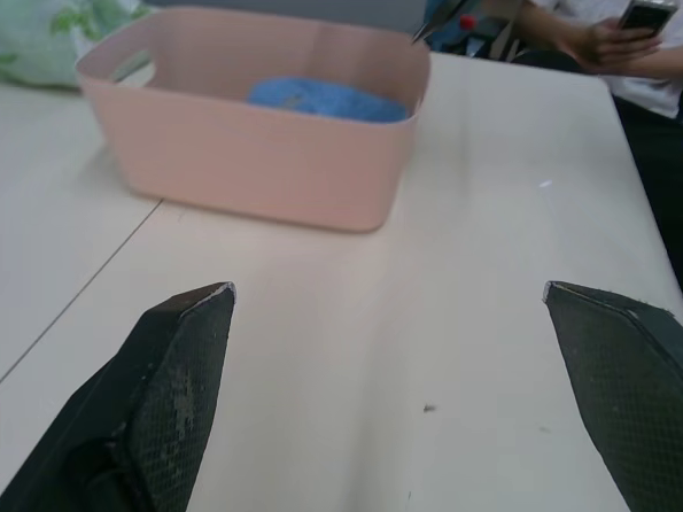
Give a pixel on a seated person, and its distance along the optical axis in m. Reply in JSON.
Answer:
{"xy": [614, 40], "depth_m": 0.832}

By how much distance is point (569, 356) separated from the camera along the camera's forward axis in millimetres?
91

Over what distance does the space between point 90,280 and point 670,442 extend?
1.019 feet

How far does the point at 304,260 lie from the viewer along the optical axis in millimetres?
318

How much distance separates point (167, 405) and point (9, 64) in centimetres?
53.9

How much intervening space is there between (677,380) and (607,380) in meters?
0.016

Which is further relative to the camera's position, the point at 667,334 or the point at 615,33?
the point at 615,33

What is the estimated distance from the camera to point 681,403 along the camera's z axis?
6.0 centimetres

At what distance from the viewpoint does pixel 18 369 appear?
24.6 centimetres

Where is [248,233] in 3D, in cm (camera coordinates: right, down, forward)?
(-6.8, -1.7, 33.4)

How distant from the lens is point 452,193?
38.1 centimetres

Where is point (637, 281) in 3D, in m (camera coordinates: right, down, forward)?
(0.215, 0.019, 0.322)

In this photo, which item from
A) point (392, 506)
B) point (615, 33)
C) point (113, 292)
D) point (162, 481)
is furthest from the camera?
point (615, 33)

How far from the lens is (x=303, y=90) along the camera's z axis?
41.5 centimetres

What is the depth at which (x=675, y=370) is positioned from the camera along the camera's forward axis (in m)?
0.061

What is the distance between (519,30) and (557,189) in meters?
0.687

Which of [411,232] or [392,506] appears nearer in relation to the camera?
[392,506]

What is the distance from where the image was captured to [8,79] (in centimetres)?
46.5
